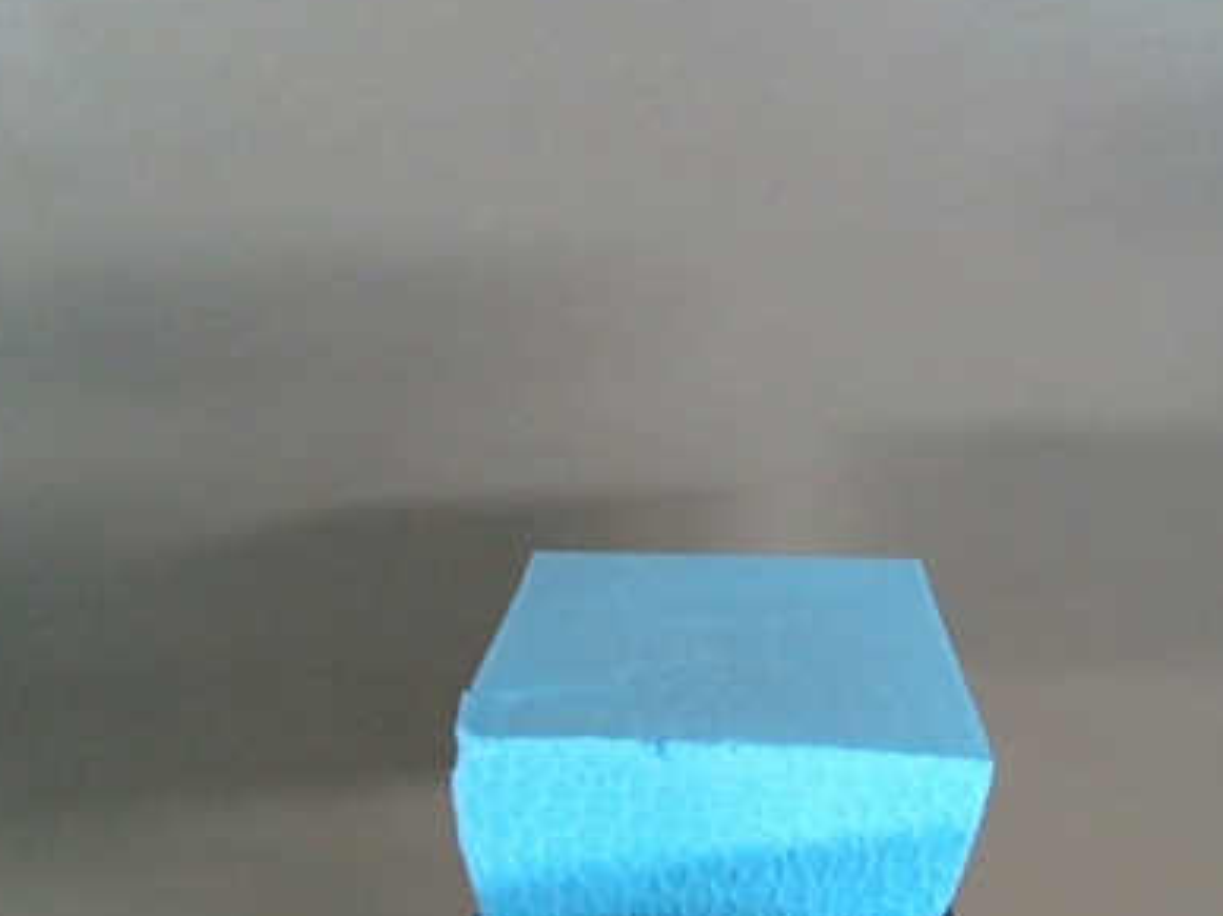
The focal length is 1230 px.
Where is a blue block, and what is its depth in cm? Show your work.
Pixel: (718, 784)
Endpoints: (467, 865), (957, 873)
Size in pixels = sqrt((957 - 467)**2 + (873 - 865)**2) = 490 px
Actual size ~ 5.1 cm
Distance from the camera = focal length * actual size / size in pixels = 1230 * 5.1 / 490 = 12.8 cm
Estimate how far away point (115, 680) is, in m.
0.296
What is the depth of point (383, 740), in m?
0.309
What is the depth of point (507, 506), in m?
0.291
